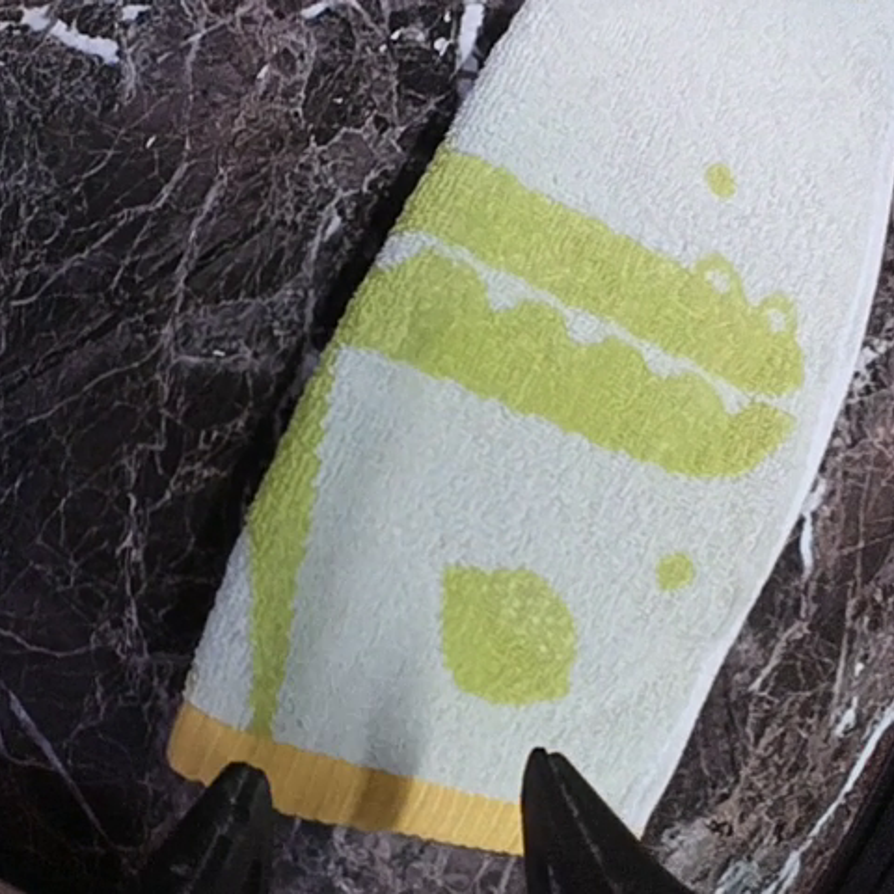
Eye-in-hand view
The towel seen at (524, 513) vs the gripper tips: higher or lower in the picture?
higher
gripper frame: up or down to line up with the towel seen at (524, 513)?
up
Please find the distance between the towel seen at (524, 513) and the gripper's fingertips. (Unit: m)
0.062
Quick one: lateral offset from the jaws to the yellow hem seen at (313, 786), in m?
0.017 left
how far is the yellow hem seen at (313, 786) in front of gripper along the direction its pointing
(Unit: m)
0.019
